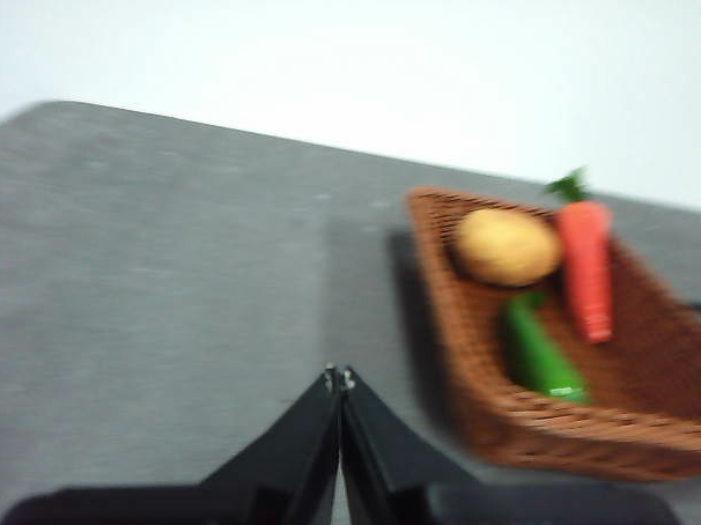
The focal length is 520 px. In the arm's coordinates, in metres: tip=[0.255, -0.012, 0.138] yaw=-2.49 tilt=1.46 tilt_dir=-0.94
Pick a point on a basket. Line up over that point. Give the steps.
Basket: at (516, 429)
Spot straight below the gripper: below the image
Offset right in the image ≈ 0.107 m
Offset up in the image ≈ 0.092 m
Image right, in the arm's axes = (cos(yaw), sin(yaw)) = (cos(-2.49), sin(-2.49)) = (-0.795, -0.606)
Image up, in the arm's axes = (-sin(yaw), cos(yaw)) = (0.606, -0.795)
Move = offset right · image right + offset up · image up = 0.107 · (-0.795, -0.606) + 0.092 · (0.606, -0.795) = (-0.029, -0.138) m
New position = tip + move = (0.255, -0.012) + (-0.029, -0.138) = (0.226, -0.150) m
Length of the move = √((-0.029)² + (-0.138)²) = 0.141 m
Already lined up (within 0.02 m)? 0.141 ≥ 0.02, so no
